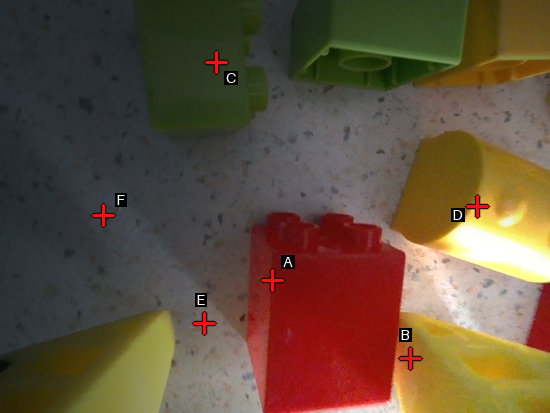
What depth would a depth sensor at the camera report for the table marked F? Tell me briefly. The z-distance from the camera to the table marked F is 9.1 cm.
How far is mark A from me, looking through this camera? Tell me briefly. In this image, the depth of mark A is roughly 7.2 cm.
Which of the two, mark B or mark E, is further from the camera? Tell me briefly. Comparing mark B with mark E, the object at greater depth is mark E.
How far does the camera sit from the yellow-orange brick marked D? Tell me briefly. Measured from the camera, the yellow-orange brick marked D is 8.0 cm away.
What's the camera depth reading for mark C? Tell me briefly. From the lens, mark C is about 6.2 cm away.
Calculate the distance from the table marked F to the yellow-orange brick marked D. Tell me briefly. From the table marked F to the yellow-orange brick marked D it is 9.6 cm.
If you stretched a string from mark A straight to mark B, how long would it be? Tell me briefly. The vector from mark A to mark B has a length of 4.0 cm.
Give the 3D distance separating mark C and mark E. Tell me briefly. The actual distance between mark C and mark E is close to 7.4 cm.
